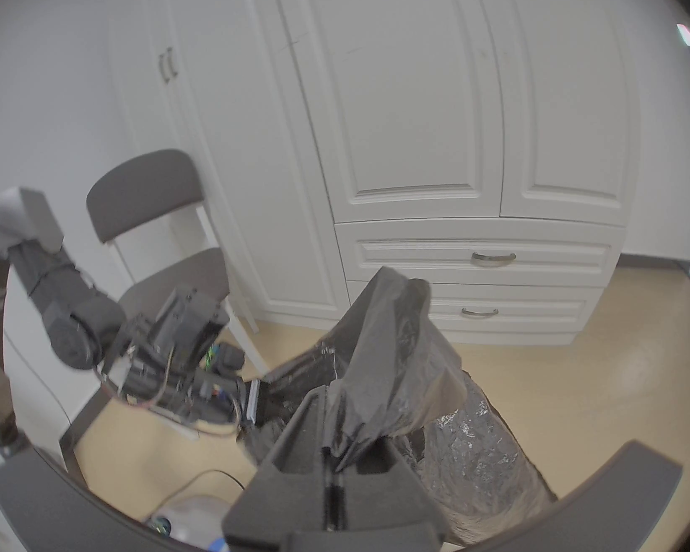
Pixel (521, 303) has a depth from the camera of 52.2 cm.
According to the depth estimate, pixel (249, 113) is 42.8 cm from the camera.
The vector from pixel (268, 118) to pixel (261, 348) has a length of 79.3 cm.
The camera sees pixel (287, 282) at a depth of 74.2 cm.
